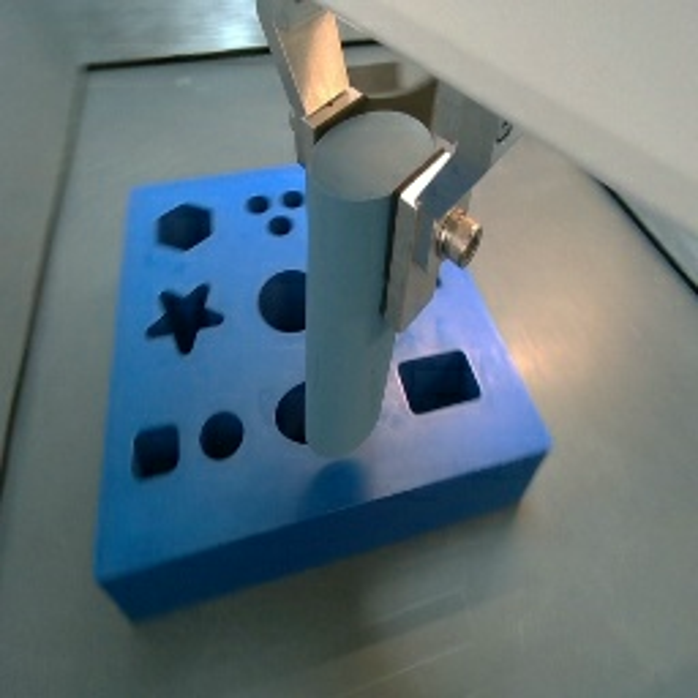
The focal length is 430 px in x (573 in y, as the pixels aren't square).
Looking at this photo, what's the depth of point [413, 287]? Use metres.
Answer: It's 0.127 metres away.
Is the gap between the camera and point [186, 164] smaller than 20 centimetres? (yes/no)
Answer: no
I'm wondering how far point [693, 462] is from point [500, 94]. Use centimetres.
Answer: About 30.8 centimetres.
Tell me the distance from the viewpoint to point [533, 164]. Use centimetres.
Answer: It's about 45.6 centimetres away.
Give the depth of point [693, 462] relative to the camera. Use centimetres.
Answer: Somewhere near 28.0 centimetres.
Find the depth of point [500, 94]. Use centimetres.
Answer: 6.9 centimetres or so.
